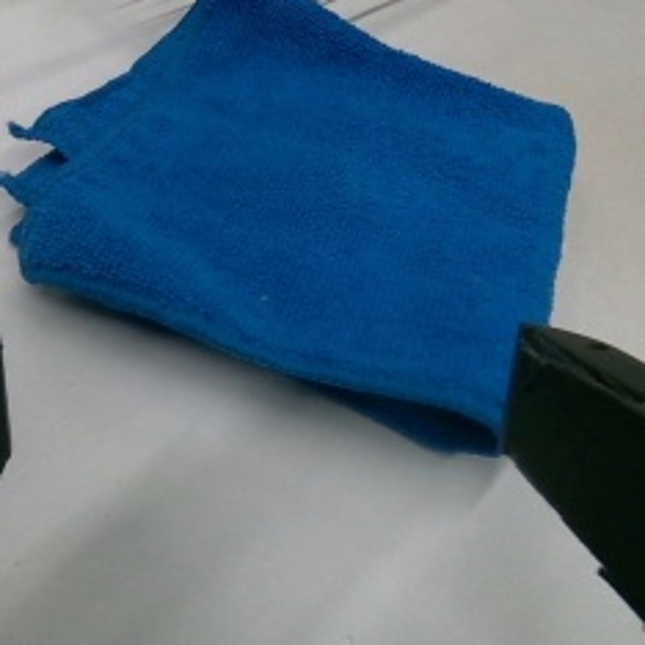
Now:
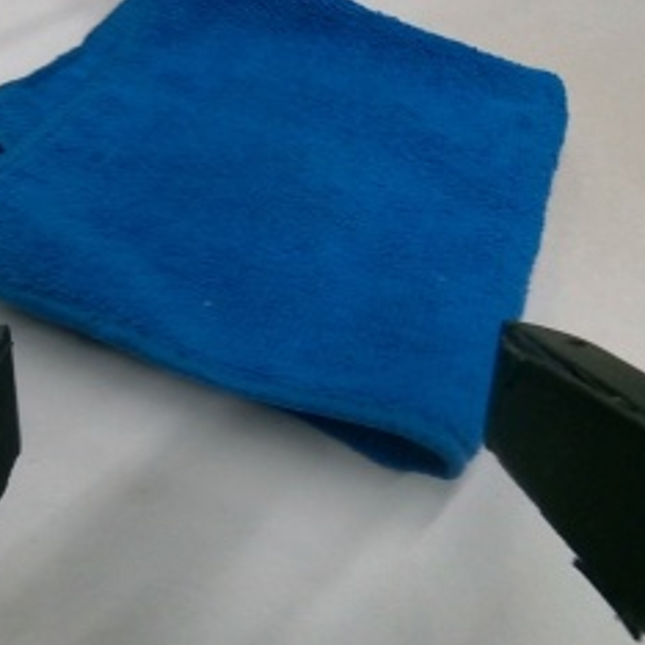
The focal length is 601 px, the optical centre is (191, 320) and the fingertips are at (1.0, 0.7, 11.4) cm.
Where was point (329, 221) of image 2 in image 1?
[369, 230]
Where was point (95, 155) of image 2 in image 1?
[150, 167]
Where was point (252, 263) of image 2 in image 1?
[302, 263]
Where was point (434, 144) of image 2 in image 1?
[459, 165]
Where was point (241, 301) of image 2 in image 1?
[295, 296]
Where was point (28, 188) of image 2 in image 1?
[94, 192]
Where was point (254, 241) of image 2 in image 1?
[303, 245]
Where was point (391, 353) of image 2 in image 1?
[438, 342]
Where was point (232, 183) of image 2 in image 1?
[278, 194]
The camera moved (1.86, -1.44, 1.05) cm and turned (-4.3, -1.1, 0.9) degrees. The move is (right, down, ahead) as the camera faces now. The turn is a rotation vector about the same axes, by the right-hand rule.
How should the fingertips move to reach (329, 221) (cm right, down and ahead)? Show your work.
In image 1: (369, 230)
Lens distortion: small
With the camera's turn undone = (369, 230) rotated by (4.3, 1.1, -0.9) degrees = (382, 180)
Shift in x = 382 - 329 = 53 px
Pixels from centre = 382 - 191 = 191 px
Depth = (focal length * move right - pixels from centre * move ahead) / shift = (601 * 1.86 - 191 * 1.05) / 53 = (1117.86 - 200.55) / 53 = 917.31 / 53 = 17.3 cm
Right of the camera = (x - centre x) * depth / focal length = (329 - 191) * 17.3 / 601 = 4.0 cm
Down from the camera = (y - centre y) * depth / focal length = (221 - 320) * 17.3 / 601 = -2.8 cm
Offset = (right, down, depth) - fingertips = (4.0, -2.8, 17.3) - (1.0, 0.7, 11.4) = (3.0, -3.5, 5.9) cm
Between the fingers? no
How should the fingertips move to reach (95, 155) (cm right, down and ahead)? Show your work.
In image 1: (150, 167)
Lens distortion: small
With the camera's turn undone = (150, 167) rotated by (4.3, 1.1, -0.9) degrees = (158, 119)
Shift in x = 158 - 95 = 63 px
Pixels from centre = 158 - 191 = -33 px
Depth = (focal length * move right - pixels from centre * move ahead) / shift = (601 * 1.86 - (-33) * 1.05) / 63 = (1117.86 - (-34.65)) / 63 = 1152.51 / 63 = 18.3 cm
Right of the camera = (x - centre x) * depth / focal length = (95 - 191) * 18.3 / 601 = -2.9 cm
Down from the camera = (y - centre y) * depth / focal length = (155 - 320) * 18.3 / 601 = -5.0 cm
Offset = (right, down, depth) - fingertips = (-2.9, -5.0, 18.3) - (1.0, 0.7, 11.4) = (-3.9, -5.7, 6.9) cm
Between the fingers? no
